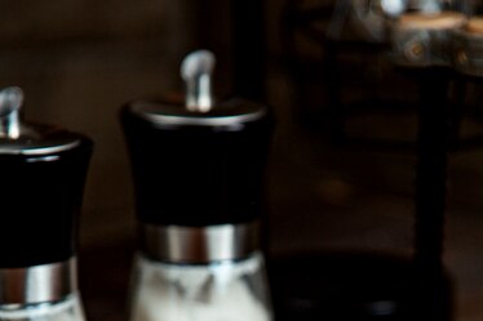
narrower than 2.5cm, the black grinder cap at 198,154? Nope
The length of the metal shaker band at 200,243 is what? 5.2cm
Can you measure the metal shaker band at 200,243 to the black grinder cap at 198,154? 4.3cm
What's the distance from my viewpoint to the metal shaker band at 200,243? 93.0cm
